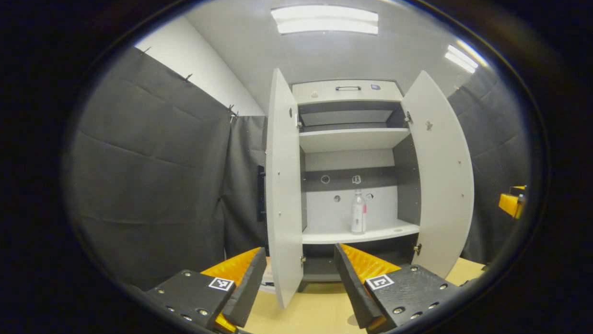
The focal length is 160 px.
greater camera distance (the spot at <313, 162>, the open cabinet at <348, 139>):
The spot at <313, 162>.
